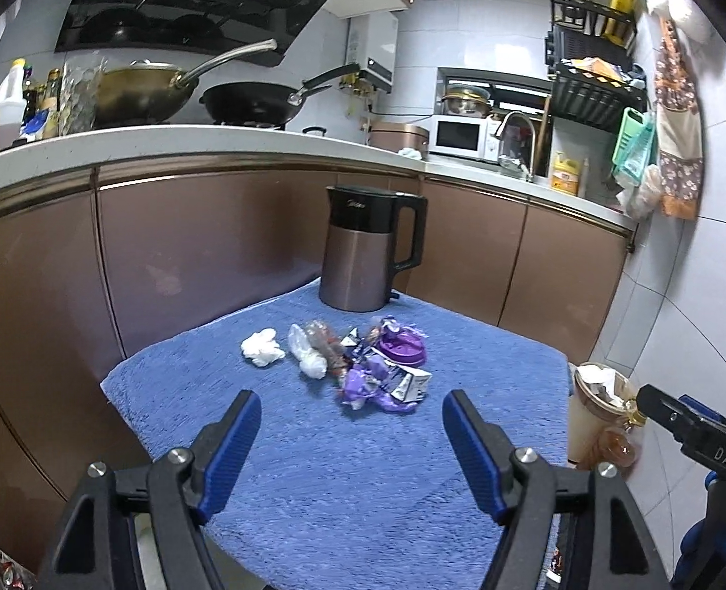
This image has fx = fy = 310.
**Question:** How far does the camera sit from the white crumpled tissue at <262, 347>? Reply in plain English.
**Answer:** It's 411 mm away.

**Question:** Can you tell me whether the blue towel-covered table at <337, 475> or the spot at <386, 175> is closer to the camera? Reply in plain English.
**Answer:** The blue towel-covered table at <337, 475> is closest.

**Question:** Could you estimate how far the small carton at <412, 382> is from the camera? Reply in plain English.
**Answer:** I'd say 362 mm.

